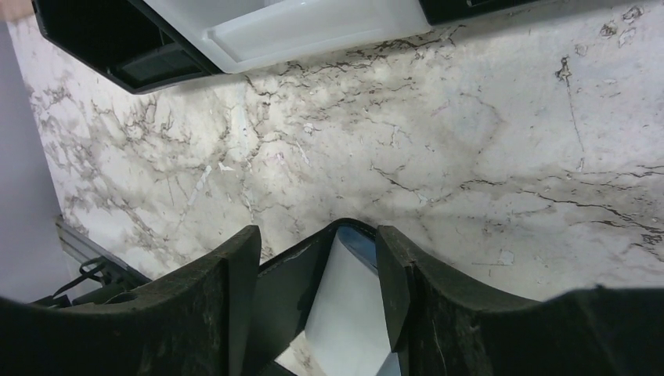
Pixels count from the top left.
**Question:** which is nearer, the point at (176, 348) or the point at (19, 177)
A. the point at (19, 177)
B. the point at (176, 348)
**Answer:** B

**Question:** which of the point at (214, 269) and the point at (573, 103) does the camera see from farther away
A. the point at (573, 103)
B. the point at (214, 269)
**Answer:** A

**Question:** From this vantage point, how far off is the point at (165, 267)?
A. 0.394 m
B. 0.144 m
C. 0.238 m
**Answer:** A

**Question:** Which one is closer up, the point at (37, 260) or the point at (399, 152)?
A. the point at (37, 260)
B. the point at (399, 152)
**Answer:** B

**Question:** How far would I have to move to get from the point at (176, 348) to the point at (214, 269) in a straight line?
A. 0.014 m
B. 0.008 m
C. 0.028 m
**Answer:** C

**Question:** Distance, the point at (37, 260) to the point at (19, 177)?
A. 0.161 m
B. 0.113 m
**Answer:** A

